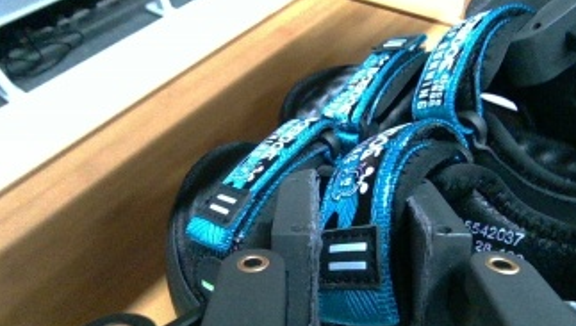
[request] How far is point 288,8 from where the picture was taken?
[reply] approx. 37.8 cm
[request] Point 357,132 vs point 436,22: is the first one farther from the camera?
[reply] nope
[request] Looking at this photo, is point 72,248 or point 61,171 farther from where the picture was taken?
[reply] point 61,171
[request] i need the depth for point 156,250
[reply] approx. 21.8 cm
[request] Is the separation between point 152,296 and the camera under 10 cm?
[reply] nope
